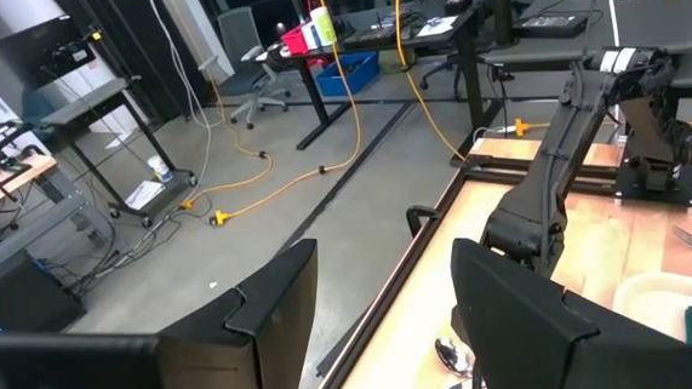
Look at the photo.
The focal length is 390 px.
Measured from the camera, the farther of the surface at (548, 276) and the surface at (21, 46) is the surface at (21, 46).
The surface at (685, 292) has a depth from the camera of 1.9 feet.
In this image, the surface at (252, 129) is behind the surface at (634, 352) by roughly 12.8 feet.
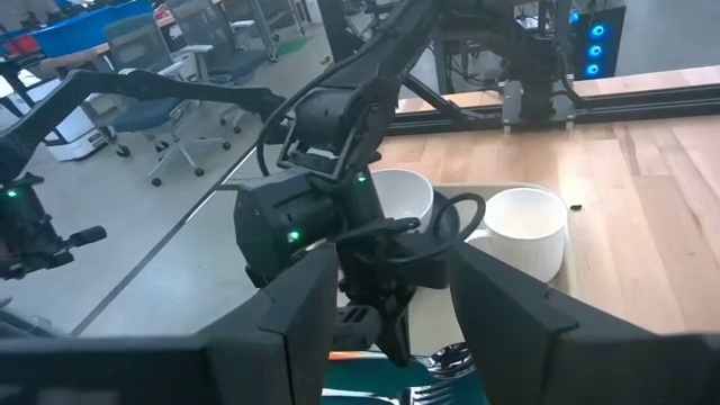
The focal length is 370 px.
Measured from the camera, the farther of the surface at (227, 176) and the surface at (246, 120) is the surface at (246, 120).
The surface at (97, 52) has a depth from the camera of 10.3 feet.
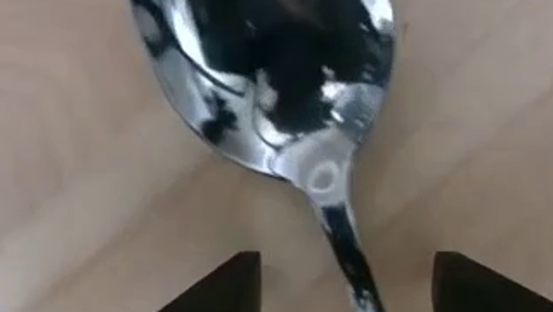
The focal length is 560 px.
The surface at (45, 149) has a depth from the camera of 0.4 feet.
